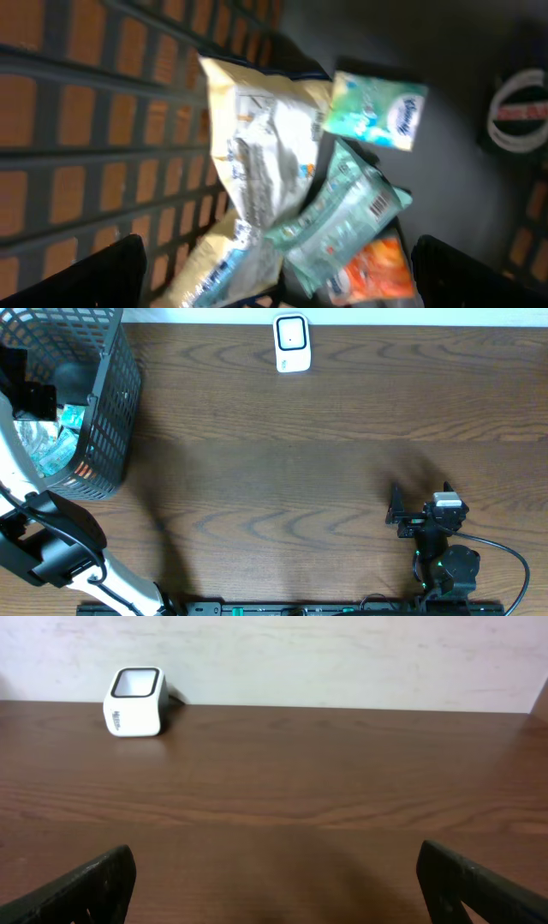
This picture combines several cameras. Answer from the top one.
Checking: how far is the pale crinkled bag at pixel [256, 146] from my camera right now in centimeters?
Approx. 18.3 centimeters.
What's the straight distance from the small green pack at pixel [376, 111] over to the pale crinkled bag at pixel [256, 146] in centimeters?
Approx. 10.9 centimeters.
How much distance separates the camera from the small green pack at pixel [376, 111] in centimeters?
Approx. 22.7 centimeters.
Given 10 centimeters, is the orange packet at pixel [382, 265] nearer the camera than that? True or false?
False.
